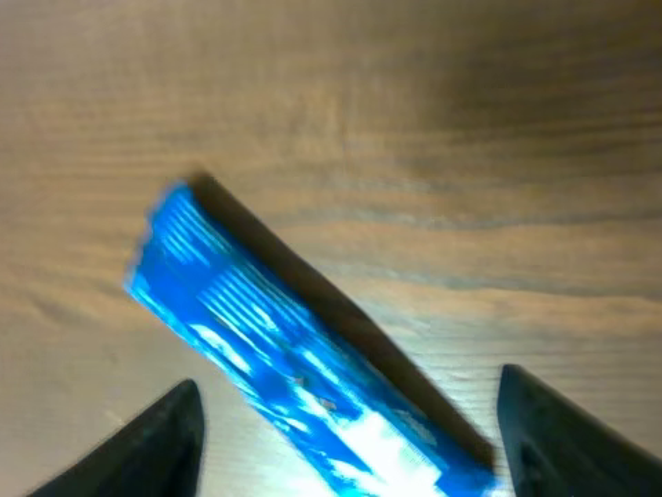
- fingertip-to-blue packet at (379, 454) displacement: right by 17 mm, down by 83 mm, forward by 60 mm
